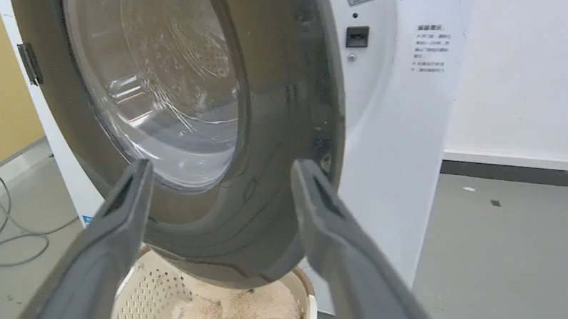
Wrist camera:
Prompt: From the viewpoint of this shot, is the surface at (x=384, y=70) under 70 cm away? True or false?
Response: True.

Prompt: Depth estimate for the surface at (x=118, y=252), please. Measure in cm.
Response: 7.7

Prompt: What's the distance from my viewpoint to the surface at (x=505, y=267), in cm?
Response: 75.8

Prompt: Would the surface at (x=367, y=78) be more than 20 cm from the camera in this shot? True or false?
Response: True.

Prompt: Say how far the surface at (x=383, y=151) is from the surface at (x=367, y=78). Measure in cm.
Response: 8.9

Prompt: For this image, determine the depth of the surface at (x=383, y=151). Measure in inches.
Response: 17.2

